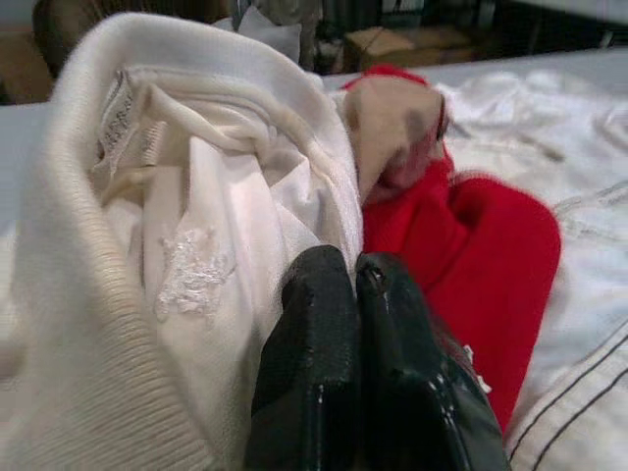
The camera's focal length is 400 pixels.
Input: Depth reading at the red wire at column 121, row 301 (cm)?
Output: no red wire in this image
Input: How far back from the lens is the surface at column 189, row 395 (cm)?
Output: 6.9 centimeters
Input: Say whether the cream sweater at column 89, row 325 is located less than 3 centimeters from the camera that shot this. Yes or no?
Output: no
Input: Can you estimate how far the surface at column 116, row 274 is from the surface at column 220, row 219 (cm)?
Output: 3.6 centimeters
